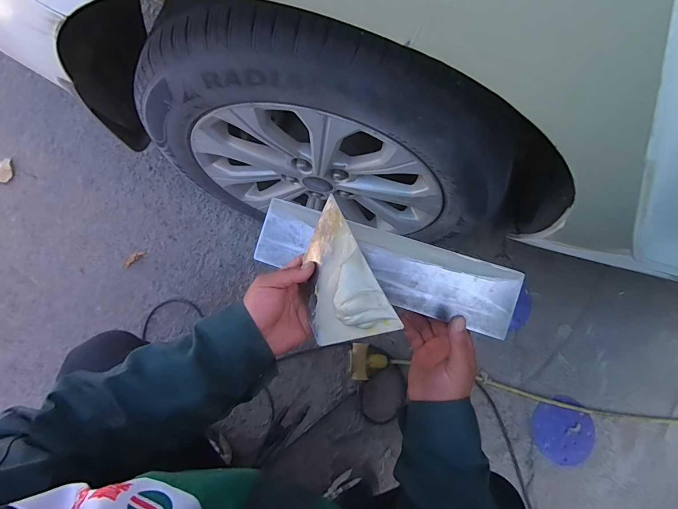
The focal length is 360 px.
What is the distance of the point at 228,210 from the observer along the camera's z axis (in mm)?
948

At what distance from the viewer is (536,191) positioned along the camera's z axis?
62.8 cm

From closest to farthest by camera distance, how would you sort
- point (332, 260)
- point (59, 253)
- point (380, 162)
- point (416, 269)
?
point (332, 260) → point (416, 269) → point (380, 162) → point (59, 253)

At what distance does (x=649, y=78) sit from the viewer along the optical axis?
25.2 cm

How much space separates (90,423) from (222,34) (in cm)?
40.4

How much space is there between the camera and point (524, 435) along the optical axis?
32.12 inches

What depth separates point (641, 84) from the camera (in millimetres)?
259

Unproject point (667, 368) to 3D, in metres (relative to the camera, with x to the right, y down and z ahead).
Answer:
(0.802, 0.278, 0.868)

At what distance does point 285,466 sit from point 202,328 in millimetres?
547

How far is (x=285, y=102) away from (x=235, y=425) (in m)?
0.719

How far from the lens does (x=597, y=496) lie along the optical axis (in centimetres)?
78.8

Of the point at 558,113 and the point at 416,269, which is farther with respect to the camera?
the point at 416,269

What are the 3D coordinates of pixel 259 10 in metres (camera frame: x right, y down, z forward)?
(-0.079, -0.243, 0.354)

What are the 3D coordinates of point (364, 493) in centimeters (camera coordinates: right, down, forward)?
(5.4, 51.6, 76.8)

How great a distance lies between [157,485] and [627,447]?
39.88 inches

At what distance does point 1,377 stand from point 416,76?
112.0cm

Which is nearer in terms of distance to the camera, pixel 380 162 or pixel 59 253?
pixel 380 162

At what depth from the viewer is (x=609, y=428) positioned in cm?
82.6

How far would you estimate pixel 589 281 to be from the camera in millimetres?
899

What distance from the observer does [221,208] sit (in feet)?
3.109

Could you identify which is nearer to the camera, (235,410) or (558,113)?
(558,113)

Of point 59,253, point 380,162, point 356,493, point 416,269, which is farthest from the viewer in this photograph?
point 59,253

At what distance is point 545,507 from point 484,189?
2.438 feet
